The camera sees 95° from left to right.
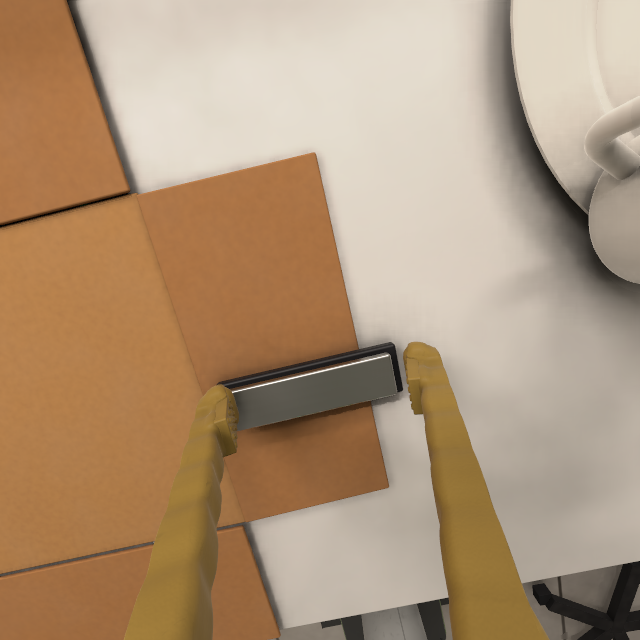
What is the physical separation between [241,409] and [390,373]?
0.315 ft

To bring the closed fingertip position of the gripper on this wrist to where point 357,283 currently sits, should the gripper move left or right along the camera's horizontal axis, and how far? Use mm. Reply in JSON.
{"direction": "right", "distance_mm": 25}

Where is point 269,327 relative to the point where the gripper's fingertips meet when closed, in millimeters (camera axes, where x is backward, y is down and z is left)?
(-22, -31, 33)

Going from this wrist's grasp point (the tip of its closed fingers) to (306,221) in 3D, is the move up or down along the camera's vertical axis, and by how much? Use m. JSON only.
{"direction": "up", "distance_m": 0.097}

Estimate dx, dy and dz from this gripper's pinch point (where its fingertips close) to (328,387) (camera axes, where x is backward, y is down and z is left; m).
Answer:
(-0.014, 0.006, -0.005)

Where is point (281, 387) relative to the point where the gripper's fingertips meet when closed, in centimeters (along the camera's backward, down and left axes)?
(-1.3, 0.6, 2.4)

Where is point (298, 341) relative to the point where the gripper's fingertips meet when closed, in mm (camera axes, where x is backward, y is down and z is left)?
(-24, -22, 14)

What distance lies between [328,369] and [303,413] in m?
0.03

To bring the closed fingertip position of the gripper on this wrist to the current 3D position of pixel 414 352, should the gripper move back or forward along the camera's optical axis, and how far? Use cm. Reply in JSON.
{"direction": "back", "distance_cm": 1.8}

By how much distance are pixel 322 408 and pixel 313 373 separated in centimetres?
2.4

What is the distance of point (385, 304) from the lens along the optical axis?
195 mm

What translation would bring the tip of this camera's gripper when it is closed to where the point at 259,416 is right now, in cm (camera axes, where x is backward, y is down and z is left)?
(-1.6, 2.5, 3.8)

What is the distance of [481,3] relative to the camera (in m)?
0.16

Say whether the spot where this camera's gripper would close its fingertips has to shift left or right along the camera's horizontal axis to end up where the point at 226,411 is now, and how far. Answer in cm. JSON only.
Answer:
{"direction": "left", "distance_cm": 4.4}

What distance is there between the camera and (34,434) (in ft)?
0.67

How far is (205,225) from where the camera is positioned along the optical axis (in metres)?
0.18

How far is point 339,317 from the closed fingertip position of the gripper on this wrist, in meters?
0.05

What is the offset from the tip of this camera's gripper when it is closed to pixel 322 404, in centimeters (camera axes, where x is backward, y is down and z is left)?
(-1.6, 1.7, -0.2)

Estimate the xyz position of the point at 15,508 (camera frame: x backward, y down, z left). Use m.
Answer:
(-0.216, 0.139, 0.224)

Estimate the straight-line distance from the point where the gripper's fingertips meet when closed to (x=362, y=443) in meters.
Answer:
0.07
